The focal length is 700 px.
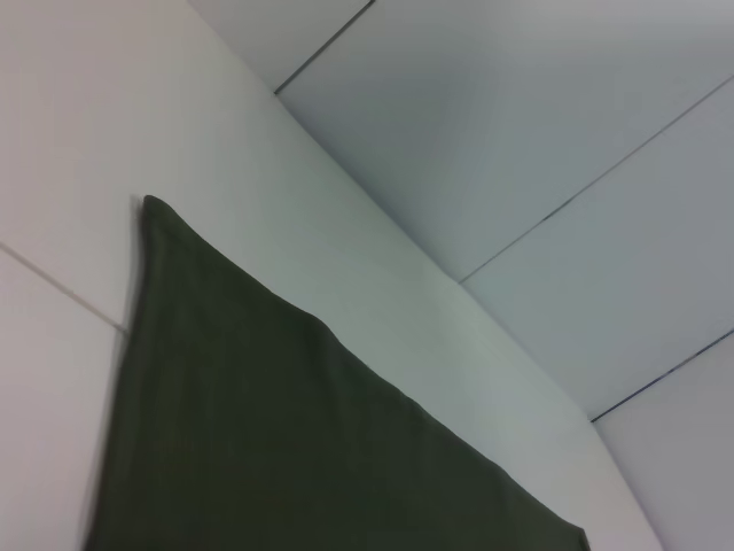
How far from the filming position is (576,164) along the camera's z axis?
3.084 ft

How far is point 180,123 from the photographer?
0.521m

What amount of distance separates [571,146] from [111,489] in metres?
0.811

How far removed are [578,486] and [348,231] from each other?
1.325 feet

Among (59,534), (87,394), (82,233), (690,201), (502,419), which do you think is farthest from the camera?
(690,201)

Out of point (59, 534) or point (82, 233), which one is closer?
point (59, 534)

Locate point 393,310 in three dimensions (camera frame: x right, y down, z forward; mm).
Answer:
(33, 29, 662)

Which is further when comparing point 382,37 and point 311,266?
point 382,37

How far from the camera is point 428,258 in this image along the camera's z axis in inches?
37.65

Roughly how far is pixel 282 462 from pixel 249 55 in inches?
23.25

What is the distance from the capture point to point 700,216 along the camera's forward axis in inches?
39.38

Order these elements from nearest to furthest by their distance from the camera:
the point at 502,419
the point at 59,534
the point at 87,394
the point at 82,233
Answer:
the point at 59,534 → the point at 87,394 → the point at 82,233 → the point at 502,419

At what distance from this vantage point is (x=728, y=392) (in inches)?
41.98

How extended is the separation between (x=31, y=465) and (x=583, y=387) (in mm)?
1053

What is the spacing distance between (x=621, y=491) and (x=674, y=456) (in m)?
0.129

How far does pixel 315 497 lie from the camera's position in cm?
34.2

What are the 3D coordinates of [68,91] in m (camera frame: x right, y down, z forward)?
(-0.169, -0.110, 0.409)

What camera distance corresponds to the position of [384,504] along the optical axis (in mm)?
394

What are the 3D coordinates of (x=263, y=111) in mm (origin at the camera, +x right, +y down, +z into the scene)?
(-101, -178, 739)

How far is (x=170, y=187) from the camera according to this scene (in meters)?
0.437

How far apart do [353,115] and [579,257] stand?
402 mm

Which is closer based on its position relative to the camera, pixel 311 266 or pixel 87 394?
pixel 87 394

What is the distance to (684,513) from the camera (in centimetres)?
101.0
